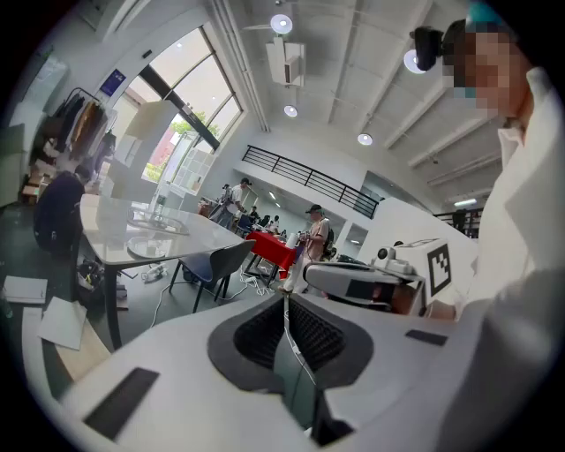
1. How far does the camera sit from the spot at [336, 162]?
roughly 4.986 metres
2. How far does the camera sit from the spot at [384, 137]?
roughly 4.236 metres
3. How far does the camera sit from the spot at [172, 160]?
roughly 3.140 metres
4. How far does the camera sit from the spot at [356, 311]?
roughly 0.067 metres
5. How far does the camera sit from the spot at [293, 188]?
roughly 4.968 metres
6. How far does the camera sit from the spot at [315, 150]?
roughly 5.072 metres
